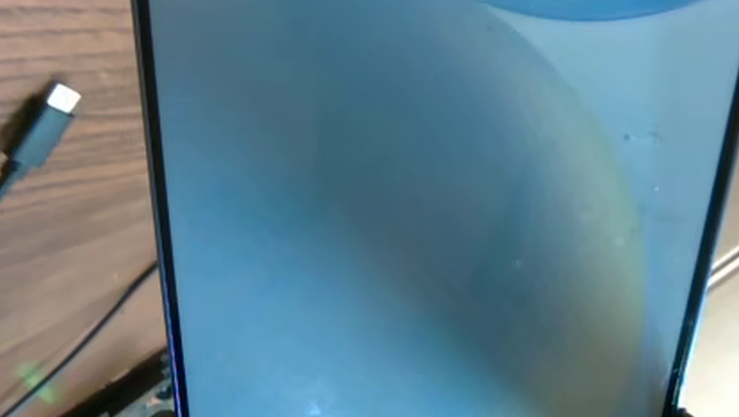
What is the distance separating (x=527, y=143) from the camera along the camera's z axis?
0.241 feet

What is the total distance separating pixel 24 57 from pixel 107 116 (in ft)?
0.17

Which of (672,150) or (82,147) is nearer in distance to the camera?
(672,150)

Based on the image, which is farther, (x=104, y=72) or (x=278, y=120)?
(x=104, y=72)

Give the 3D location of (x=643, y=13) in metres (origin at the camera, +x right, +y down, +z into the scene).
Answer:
(0.033, -0.023, 0.068)

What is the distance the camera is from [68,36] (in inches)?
6.81

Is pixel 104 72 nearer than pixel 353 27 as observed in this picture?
No

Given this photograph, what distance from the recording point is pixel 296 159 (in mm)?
76

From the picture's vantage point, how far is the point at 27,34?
0.528 ft

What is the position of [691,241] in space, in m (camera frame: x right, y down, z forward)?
(0.043, 0.004, 0.075)

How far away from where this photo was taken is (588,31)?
0.07m

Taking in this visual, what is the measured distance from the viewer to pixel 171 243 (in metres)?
0.08

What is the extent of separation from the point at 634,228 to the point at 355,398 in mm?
46

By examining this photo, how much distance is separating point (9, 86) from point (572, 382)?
6.67 inches

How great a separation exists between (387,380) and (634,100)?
0.05 meters

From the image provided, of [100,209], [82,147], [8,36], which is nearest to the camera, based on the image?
[8,36]

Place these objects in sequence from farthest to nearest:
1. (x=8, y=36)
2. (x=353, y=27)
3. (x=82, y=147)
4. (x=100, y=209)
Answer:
(x=100, y=209) → (x=82, y=147) → (x=8, y=36) → (x=353, y=27)

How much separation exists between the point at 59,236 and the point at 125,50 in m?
0.10

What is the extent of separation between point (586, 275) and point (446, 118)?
0.03 metres

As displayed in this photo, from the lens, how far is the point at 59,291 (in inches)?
11.93

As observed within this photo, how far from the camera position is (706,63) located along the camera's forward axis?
6.9 centimetres

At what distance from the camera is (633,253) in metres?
0.08

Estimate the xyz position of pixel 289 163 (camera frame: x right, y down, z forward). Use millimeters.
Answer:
(-10, -6, 76)
